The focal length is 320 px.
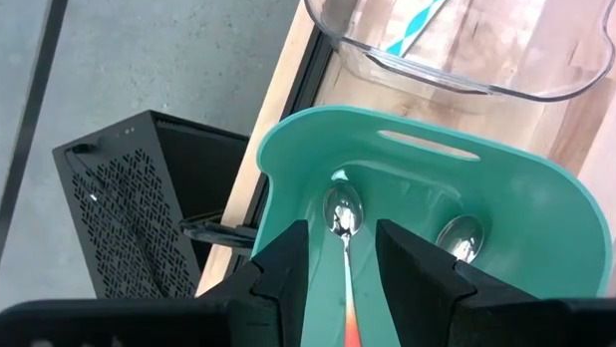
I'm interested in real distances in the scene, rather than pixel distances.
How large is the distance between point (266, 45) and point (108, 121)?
0.69m

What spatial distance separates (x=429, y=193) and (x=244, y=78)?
3.365ft

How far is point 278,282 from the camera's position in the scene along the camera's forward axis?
0.06 m

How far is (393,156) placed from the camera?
0.817ft

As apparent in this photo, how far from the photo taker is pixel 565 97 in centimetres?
25.4

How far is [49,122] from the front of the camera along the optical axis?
1.32m

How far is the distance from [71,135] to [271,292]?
1566 mm

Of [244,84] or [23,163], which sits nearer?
[244,84]

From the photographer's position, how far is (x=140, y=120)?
62.4 centimetres

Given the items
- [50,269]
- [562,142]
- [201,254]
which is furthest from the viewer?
[50,269]

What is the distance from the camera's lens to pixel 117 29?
1.25m

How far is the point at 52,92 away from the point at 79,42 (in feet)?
0.76

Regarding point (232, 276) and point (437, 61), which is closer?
point (232, 276)

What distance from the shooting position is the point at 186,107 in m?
1.21

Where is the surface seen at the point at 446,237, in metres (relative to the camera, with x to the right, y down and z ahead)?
(0.109, 0.051, 0.251)

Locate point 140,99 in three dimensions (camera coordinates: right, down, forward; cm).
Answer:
(-64.3, -28.4, 124.3)

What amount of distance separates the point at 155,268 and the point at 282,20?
0.91m

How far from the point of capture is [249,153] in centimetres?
30.2

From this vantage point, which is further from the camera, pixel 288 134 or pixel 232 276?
pixel 288 134

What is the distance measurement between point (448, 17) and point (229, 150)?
72.9 cm

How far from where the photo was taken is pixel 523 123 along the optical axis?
0.26 meters

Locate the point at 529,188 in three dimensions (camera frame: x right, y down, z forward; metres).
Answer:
(0.125, 0.009, 0.178)

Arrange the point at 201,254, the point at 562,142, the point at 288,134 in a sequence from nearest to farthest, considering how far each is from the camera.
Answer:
the point at 288,134 < the point at 562,142 < the point at 201,254
